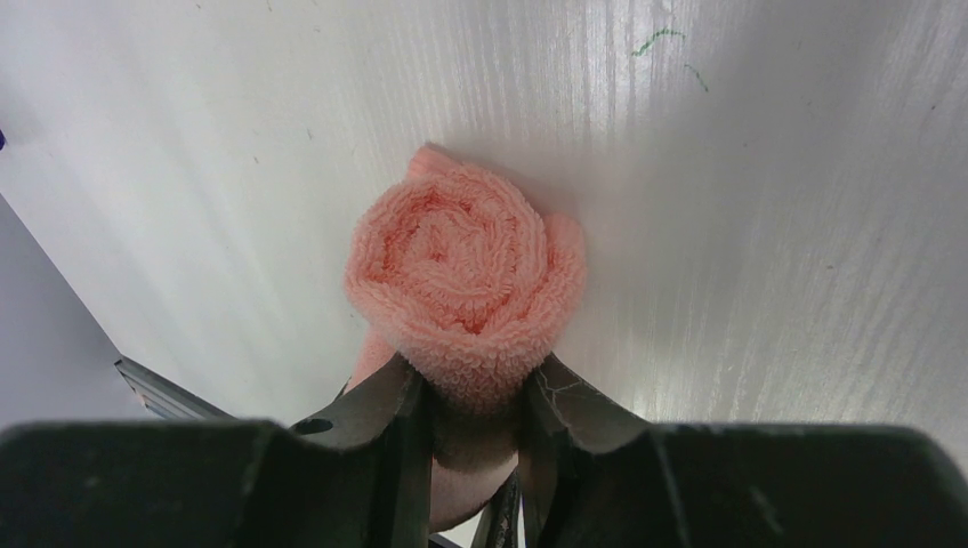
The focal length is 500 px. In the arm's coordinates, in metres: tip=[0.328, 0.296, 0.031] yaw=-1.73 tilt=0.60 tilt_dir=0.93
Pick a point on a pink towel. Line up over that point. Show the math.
Pink towel: at (465, 280)
Where the gripper would land: (516, 287)
Error right in the image ≈ 0.001 m
Error up in the image ≈ 0.024 m
Image right, in the arm's axes = (cos(yaw), sin(yaw)) = (cos(-1.73), sin(-1.73)) = (-0.159, -0.987)
Image up, in the arm's axes = (-sin(yaw), cos(yaw)) = (0.987, -0.159)
Move = error right * image right + error up * image up = 0.001 * (-0.159, -0.987) + 0.024 * (0.987, -0.159) = (0.024, -0.005) m
Target = tip + move = (0.328, 0.296) + (0.024, -0.005) = (0.352, 0.291) m
Length of the move = sqrt(0.024^2 + (-0.005)^2) = 0.025 m
Lined up before moving (within 0.02 m)? 0.025 >= 0.02, so no
